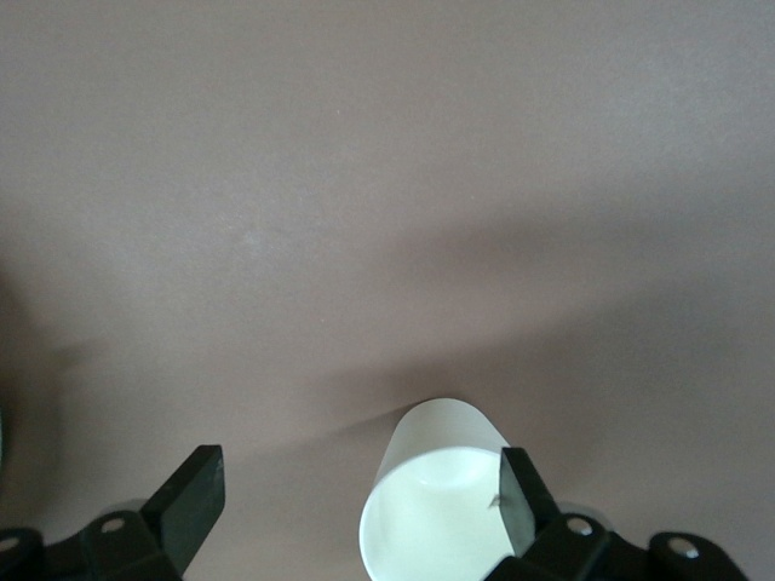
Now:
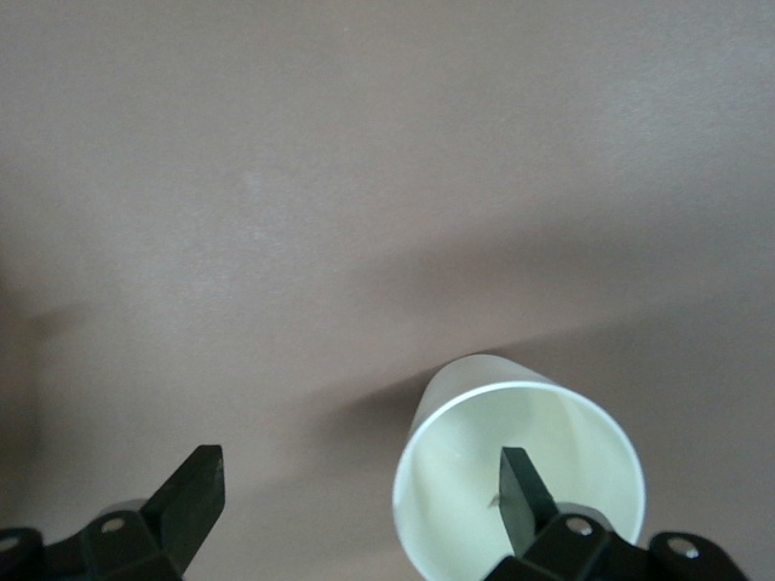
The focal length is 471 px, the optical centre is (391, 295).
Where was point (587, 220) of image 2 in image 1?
[542, 287]
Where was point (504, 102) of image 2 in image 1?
[474, 181]
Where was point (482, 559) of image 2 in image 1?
[434, 577]
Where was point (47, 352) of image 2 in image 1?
[69, 380]
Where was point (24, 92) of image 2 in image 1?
[53, 154]
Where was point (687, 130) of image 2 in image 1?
[631, 212]
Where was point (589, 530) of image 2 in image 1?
on the gripper
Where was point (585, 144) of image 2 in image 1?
[543, 221]
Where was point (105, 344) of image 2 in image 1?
[120, 375]
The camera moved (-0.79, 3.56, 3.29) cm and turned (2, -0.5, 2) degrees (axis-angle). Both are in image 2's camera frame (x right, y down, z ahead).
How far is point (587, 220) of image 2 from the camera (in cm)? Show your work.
Same point in image 1: (542, 287)
Lens distortion: small
Without the rotation = (542, 287) rotated by (-2, 0.5, -2) degrees = (546, 298)
Shift in y = 298 − 220 = 78 px
Pixels from centre = 298 − 295 = 3 px
Depth = (focal length × move down − pixels from centre × move ahead) ÷ shift = (471 × 3.56 − 3 × 3.29) ÷ 78 = (1676.76 − 9.87) ÷ 78 = 1666.89 ÷ 78 = 21.4 cm
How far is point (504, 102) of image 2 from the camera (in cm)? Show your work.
Same point in image 1: (474, 181)
Lens distortion: small
Without the rotation = (474, 181) rotated by (-2, 0.5, -2) degrees = (474, 195)
Shift in y = 195 − 102 = 93 px
Pixels from centre = 195 − 295 = -100 px
Depth = (focal length × move down − pixels from centre × move ahead) ÷ shift = (471 × 3.56 − (-100) × 3.29) ÷ 93 = (1676.76 − (-329)) ÷ 93 = 2005.76 ÷ 93 = 21.6 cm
